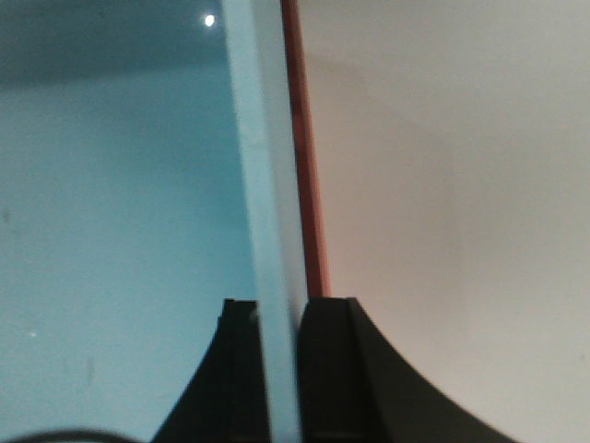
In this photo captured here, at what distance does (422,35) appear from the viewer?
25.4 cm

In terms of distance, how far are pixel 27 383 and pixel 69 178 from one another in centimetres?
9.4

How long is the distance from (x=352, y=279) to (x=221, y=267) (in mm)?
84

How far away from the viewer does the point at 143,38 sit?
0.195 metres

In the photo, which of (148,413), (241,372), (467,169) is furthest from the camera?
(467,169)

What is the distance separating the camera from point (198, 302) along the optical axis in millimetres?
197

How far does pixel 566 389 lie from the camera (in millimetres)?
233

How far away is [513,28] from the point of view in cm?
24.4

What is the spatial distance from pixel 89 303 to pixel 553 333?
22.5 cm

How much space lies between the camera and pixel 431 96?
0.821 ft

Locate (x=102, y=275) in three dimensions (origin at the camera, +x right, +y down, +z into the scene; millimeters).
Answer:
(-83, 31, 199)

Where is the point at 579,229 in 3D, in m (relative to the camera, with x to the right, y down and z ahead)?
(0.145, 0.012, 0.234)

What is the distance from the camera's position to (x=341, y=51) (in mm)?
262

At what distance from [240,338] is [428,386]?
3.6 centimetres

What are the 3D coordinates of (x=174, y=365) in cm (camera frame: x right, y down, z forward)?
(-5.2, 6.9, 19.8)

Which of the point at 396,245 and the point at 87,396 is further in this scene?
the point at 396,245

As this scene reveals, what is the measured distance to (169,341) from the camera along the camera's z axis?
0.197 metres

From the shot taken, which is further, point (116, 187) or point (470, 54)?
point (470, 54)

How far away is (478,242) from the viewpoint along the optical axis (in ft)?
0.797

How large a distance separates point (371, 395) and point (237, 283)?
0.129 meters

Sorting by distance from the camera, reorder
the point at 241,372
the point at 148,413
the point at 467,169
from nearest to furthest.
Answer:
the point at 241,372, the point at 148,413, the point at 467,169

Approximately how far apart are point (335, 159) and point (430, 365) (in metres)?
0.123
